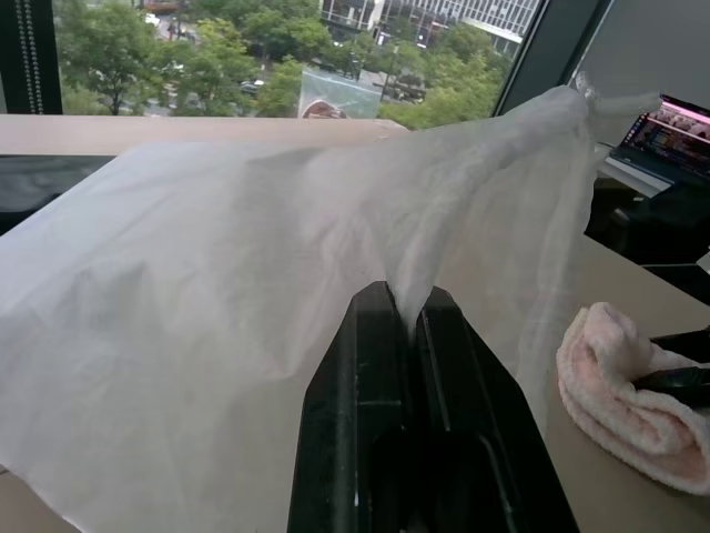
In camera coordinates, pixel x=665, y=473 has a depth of 27.3 cm.
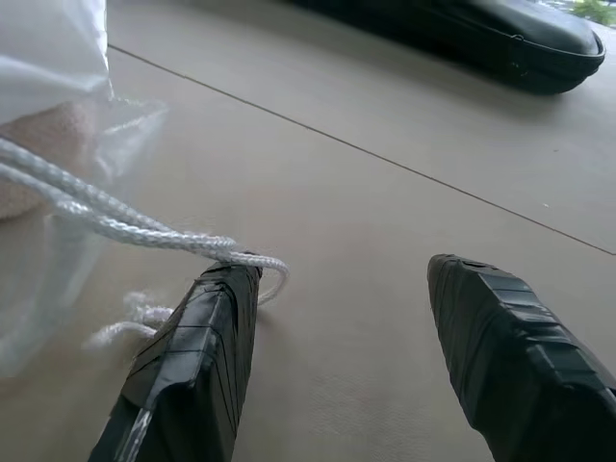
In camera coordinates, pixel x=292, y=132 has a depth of 19.0 cm.
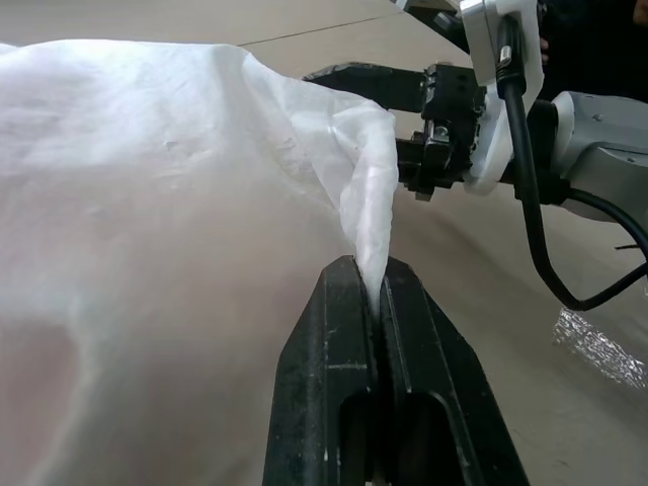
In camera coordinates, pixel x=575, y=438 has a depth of 19.4 cm.
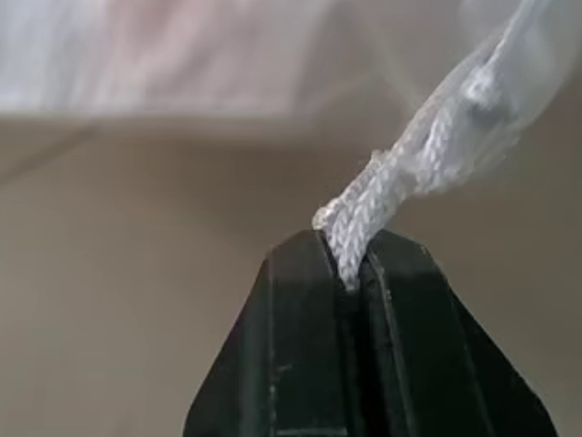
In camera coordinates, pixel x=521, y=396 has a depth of 6.6 cm.
